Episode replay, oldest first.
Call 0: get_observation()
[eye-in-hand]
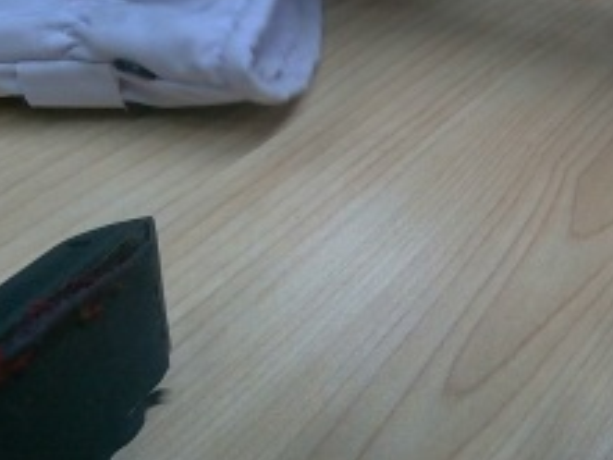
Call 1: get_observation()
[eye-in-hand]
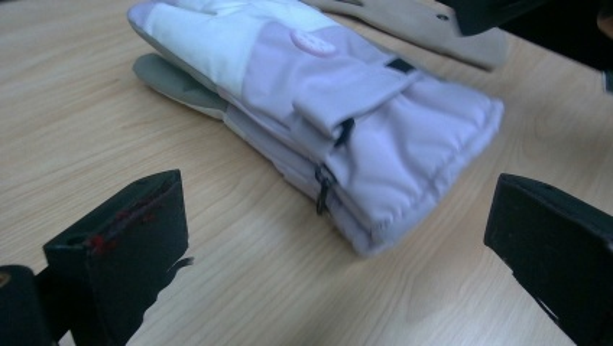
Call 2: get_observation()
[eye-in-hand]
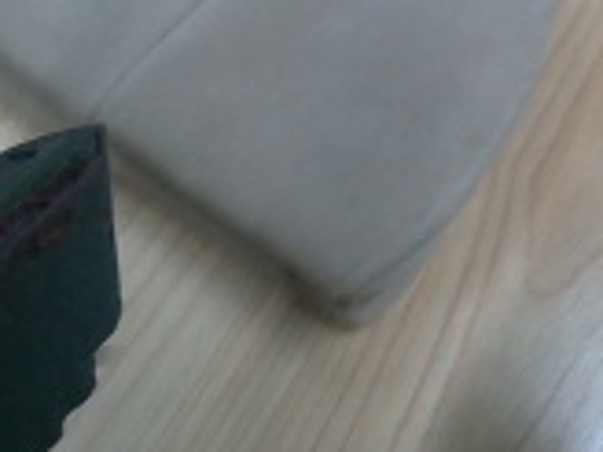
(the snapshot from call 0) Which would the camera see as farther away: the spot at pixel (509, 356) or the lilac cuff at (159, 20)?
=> the lilac cuff at (159, 20)
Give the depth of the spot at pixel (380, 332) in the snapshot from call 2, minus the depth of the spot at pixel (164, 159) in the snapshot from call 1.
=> -7.9 centimetres
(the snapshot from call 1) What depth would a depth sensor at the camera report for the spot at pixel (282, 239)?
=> 18.7 centimetres
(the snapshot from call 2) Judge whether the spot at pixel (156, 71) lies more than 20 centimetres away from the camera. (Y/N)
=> N
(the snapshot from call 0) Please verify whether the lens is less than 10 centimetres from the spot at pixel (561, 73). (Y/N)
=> N
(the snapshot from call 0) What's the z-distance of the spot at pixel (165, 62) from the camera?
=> 16.4 centimetres
